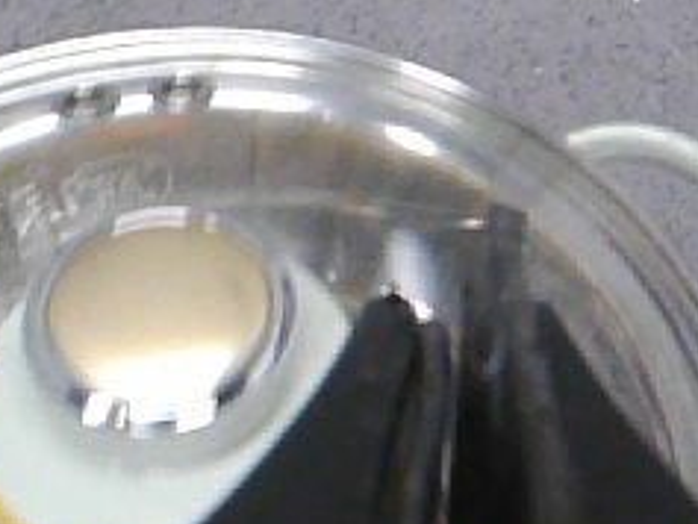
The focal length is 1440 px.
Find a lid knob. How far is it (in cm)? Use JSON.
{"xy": [157, 316], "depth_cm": 25.0}
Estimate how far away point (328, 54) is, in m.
0.37
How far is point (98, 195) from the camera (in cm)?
35.5
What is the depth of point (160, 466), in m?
0.25
